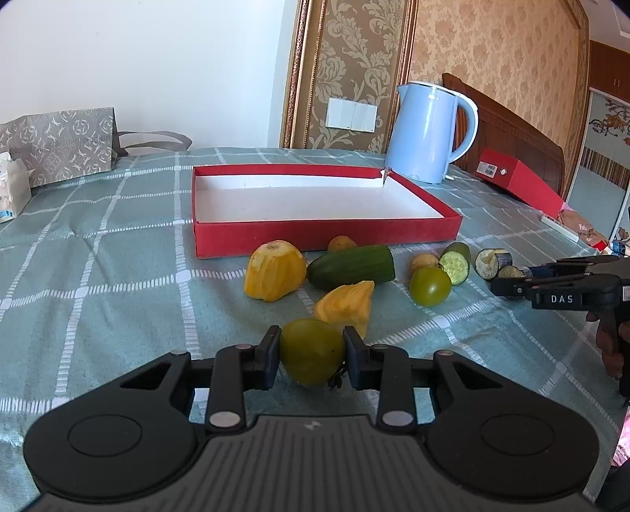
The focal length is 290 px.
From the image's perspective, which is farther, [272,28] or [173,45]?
[272,28]

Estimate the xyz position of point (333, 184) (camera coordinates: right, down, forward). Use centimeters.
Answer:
(3.4, -12.2, 44.9)

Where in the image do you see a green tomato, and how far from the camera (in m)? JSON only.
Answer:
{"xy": [311, 351], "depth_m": 0.125}

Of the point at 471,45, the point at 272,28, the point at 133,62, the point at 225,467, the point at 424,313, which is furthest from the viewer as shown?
the point at 471,45

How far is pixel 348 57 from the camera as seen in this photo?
2.259 feet

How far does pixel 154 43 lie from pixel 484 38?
132.5 cm

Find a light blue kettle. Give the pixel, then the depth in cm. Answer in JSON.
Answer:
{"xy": [427, 132], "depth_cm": 57.9}

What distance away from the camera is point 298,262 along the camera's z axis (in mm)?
210

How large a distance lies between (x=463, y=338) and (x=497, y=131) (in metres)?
1.313

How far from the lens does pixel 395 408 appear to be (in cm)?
6.4

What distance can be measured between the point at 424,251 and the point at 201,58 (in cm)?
73.2

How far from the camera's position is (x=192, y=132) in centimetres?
70.7

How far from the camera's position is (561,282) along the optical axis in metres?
0.180

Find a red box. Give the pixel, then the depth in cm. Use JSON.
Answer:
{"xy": [520, 179], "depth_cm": 65.9}

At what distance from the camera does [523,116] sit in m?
1.255

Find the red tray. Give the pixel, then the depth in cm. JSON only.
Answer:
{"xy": [327, 232], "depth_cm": 26.9}

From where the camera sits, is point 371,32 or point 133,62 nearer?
point 133,62

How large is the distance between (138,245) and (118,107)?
0.610 m

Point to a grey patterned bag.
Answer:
(59, 144)

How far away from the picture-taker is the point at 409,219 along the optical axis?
0.972 ft

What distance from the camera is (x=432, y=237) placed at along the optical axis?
1.082ft

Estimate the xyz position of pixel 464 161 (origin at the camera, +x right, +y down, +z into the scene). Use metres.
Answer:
(0.584, -0.387, 0.973)
